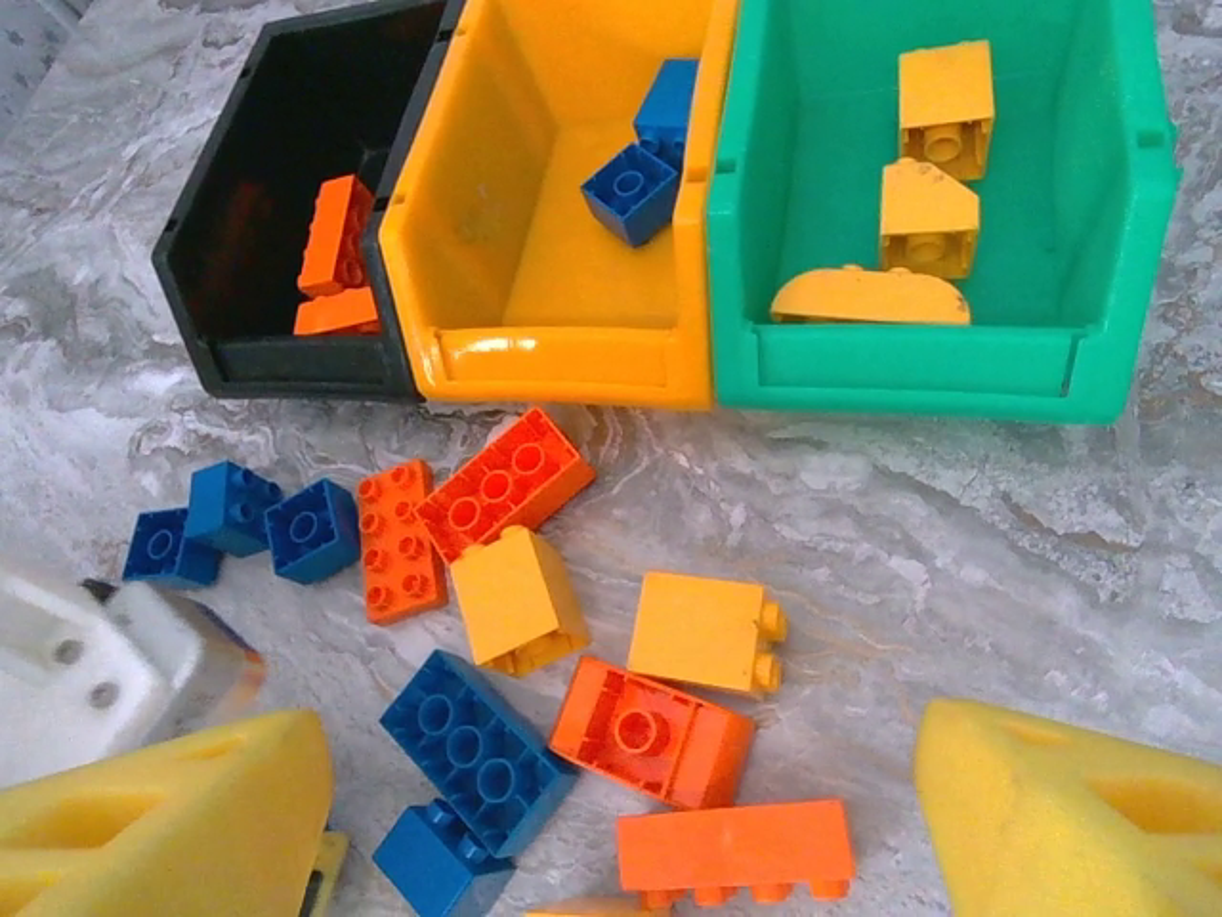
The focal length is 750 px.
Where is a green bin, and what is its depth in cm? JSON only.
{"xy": [896, 363], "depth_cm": 23.0}
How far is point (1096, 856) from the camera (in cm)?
6.1
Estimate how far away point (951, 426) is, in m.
0.258
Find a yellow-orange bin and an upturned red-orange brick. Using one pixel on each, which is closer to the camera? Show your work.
Yellow-orange bin: at (573, 363), depth ~ 27.0 cm
Upturned red-orange brick: at (650, 732), depth ~ 23.9 cm
Compare the depths: 23.9 < 27.0
Answer: upturned red-orange brick
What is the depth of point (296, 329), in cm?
33.4
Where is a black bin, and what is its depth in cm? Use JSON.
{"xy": [287, 363], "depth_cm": 32.2}
